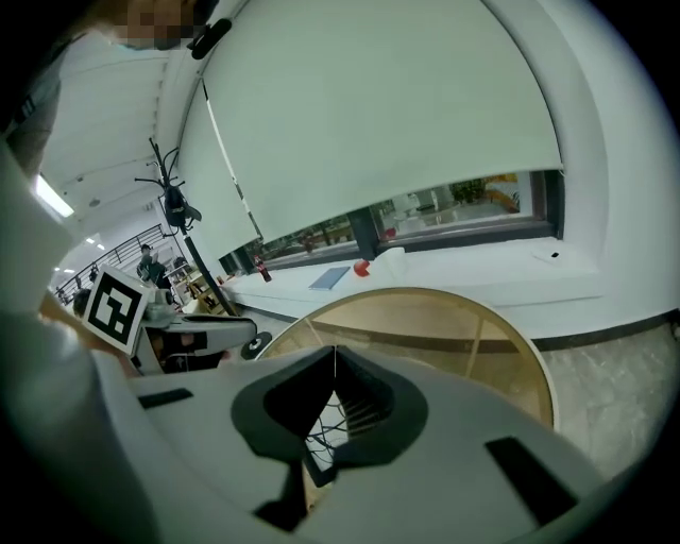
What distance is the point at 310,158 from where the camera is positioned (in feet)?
2.218

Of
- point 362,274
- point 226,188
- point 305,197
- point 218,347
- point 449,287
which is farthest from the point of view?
point 226,188

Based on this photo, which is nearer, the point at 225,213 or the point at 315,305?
the point at 315,305

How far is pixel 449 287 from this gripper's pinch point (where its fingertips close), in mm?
500

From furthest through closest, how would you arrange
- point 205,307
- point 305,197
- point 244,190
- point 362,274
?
point 205,307
point 244,190
point 305,197
point 362,274

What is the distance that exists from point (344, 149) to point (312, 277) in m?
0.713

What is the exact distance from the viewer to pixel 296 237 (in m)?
1.407

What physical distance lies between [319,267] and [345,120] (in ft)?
2.778

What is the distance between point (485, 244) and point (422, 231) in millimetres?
338

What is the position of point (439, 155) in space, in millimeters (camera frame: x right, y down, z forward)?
(344, -394, 431)

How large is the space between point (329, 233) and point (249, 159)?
2.559 feet

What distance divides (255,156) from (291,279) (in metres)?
0.855

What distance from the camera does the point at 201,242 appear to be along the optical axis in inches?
84.91

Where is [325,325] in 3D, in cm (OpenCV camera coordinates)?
(-4.1, 17.2, 48.4)

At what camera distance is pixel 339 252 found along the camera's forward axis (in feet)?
3.418

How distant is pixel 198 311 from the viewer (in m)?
1.651

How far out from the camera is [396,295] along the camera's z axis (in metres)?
0.446

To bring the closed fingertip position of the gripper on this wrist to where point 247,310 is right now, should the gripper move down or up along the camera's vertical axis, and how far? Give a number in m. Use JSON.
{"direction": "down", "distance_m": 0.478}

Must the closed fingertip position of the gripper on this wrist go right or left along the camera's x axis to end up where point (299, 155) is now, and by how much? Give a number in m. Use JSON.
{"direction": "left", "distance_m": 0.192}

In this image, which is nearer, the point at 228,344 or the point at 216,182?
the point at 228,344

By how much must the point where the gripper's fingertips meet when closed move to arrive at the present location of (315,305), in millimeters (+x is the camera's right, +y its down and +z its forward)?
(-134, 154, 824)

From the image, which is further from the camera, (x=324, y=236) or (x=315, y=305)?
(x=324, y=236)

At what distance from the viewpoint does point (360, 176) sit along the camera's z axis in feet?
2.017

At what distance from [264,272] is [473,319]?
1320mm

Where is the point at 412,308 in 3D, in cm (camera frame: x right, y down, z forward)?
(20.0, 10.4, 40.9)

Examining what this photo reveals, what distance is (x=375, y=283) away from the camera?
0.659 m

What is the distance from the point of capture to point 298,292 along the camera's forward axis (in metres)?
0.948
